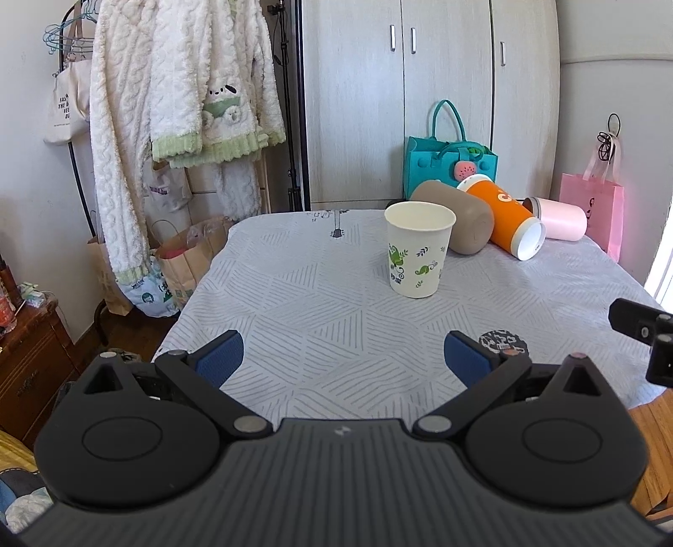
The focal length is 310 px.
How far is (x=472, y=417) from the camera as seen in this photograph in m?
0.060

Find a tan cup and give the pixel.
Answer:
[460,224]

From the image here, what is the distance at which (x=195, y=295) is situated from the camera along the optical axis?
30.8cm

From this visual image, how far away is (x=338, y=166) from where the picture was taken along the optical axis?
3.526 feet

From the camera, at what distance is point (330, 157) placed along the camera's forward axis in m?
1.057

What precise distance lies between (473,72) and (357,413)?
1165 mm

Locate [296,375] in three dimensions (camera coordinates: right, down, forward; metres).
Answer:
(-0.033, 0.088, 0.225)

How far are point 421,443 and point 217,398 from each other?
1.94 inches

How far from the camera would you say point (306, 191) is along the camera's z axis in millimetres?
1057

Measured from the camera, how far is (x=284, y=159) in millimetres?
1329

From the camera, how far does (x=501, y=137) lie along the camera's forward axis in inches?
40.81

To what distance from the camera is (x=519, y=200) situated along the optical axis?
3.829 ft

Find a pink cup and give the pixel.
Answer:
(557, 219)

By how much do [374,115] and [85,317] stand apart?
1.462 m

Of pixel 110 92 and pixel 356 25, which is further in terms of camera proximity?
pixel 356 25

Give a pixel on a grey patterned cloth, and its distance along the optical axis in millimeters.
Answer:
[319, 302], 306 millimeters

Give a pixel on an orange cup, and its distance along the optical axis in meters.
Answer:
(502, 223), 0.371 meters

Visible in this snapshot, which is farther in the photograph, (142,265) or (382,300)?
(142,265)

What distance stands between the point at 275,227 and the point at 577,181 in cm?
105.8

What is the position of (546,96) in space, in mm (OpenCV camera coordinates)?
(842, -662, 951)

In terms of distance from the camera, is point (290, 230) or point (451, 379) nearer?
point (451, 379)
